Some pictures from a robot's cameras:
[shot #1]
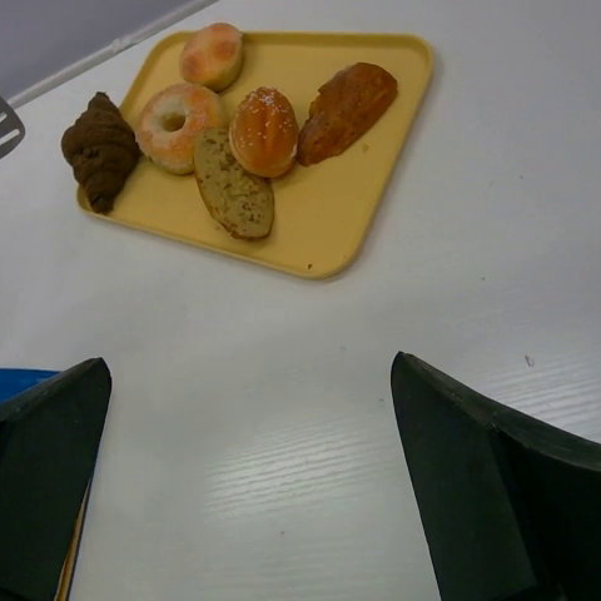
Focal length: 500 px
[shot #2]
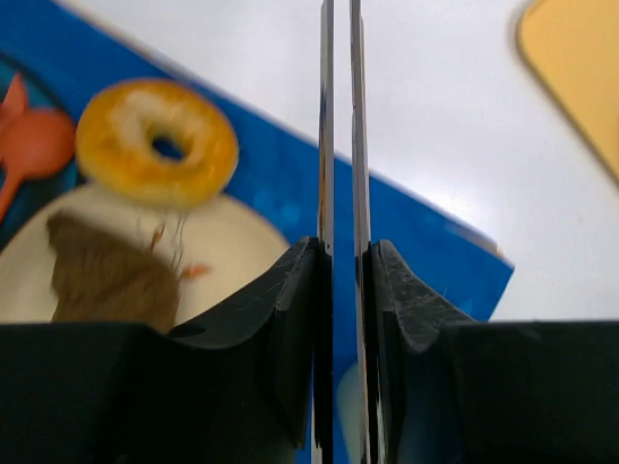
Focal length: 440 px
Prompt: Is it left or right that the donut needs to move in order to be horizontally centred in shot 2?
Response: Right.

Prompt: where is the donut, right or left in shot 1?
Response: Left.

